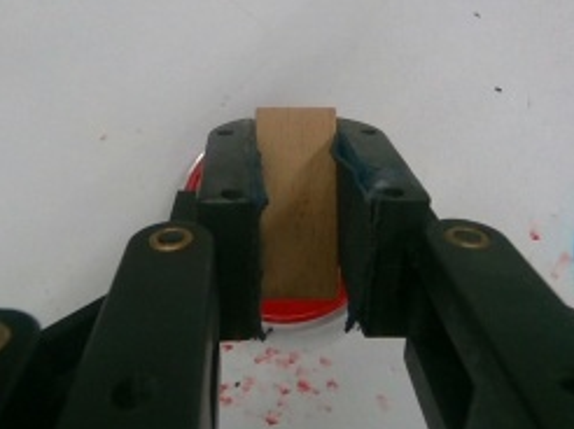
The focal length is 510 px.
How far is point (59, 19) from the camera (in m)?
0.232
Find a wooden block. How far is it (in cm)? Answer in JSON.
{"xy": [295, 131], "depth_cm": 10.3}
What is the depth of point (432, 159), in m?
0.198
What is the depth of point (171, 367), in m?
0.054
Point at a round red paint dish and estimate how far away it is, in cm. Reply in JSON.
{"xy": [285, 311], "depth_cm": 17.8}
